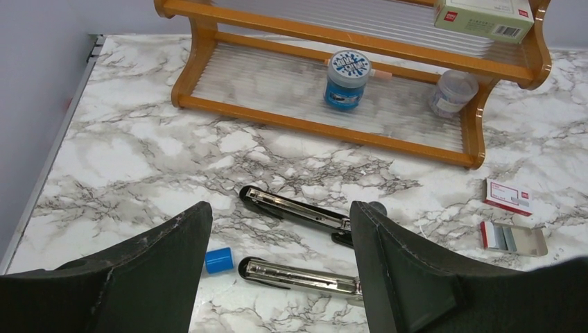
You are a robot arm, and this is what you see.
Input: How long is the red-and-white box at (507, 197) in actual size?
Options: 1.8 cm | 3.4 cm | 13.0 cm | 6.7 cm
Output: 6.7 cm
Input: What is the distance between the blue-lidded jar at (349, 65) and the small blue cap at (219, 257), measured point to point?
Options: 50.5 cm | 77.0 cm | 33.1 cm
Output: 33.1 cm
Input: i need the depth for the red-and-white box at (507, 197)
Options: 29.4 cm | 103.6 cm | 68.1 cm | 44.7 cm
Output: 44.7 cm
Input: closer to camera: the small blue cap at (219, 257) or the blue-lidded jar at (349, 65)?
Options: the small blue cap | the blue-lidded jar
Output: the small blue cap
